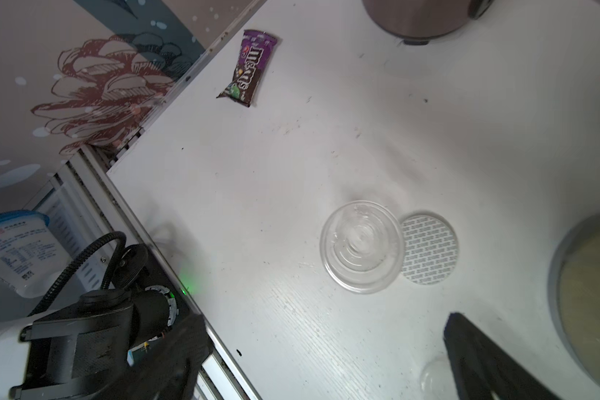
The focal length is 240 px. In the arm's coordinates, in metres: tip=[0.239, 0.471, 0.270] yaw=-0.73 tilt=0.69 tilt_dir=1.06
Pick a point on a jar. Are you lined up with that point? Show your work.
Jar: pixel (360, 247)
Spot straight below the gripper: (359, 265)
Offset right in the image ~ 0.002 m
Offset up in the image ~ 0.023 m
Image right, in the arm's axes = (cos(yaw), sin(yaw)) = (cos(-0.73), sin(-0.73)) = (0.745, -0.667)
Image up, in the arm's axes = (-sin(yaw), cos(yaw)) = (0.667, 0.745)
Move = offset right * image right + offset up * image up = 0.002 * (0.745, -0.667) + 0.023 * (0.667, 0.745) = (0.017, 0.016) m
Goal = tip + move = (0.239, 0.471) + (0.017, 0.016) = (0.256, 0.487) m
Length of the move = sqrt(0.017**2 + 0.016**2) = 0.023 m
Lined up (within 0.02 m)? 0.023 >= 0.02, so no
